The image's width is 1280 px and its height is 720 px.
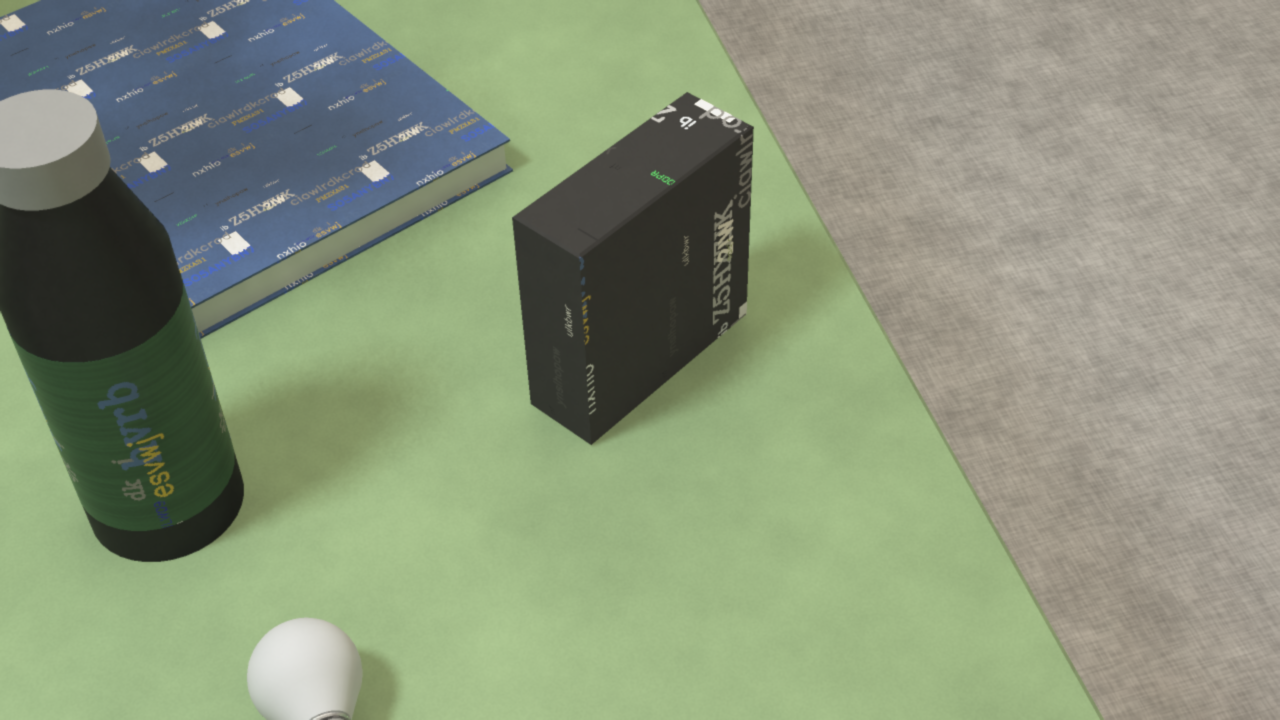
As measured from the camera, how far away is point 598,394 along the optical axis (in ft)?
1.63

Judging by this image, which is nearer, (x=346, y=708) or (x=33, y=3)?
(x=346, y=708)

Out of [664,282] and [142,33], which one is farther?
[142,33]

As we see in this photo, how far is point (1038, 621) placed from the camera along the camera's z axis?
463mm

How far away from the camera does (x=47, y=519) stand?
49.5 centimetres

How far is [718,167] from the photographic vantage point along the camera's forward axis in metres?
0.49

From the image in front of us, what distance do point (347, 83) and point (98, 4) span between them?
0.12 meters

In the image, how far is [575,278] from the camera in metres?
0.46

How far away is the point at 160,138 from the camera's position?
0.59 m

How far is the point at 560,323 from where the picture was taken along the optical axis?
0.48 m

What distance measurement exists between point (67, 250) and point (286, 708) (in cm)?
12.7

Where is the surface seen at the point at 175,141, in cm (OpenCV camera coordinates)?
(-16.6, -7.8, 59.3)

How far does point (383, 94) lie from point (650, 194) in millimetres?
178

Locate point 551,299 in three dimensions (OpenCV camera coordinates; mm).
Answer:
(-25, -17, 476)

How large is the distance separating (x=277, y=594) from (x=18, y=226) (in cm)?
13.2

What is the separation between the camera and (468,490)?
0.50 m

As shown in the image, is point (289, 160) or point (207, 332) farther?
point (289, 160)
